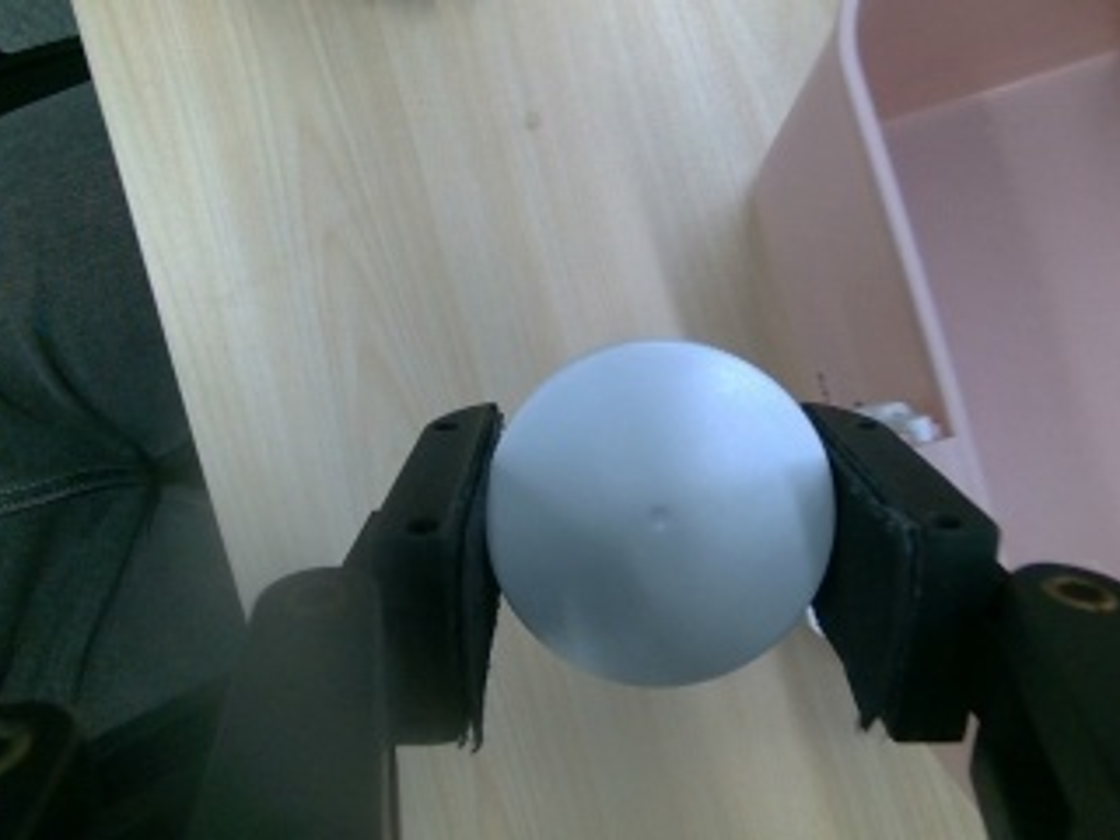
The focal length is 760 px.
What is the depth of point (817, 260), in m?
0.194
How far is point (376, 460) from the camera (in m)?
0.274
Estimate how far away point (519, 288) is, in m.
0.267
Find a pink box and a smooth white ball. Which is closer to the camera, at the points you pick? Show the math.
Pink box: at (1041, 183), depth ~ 25.2 cm
Smooth white ball: at (659, 481), depth ~ 8.5 cm
Comparison: 8.5 < 25.2
Closer to the camera: smooth white ball
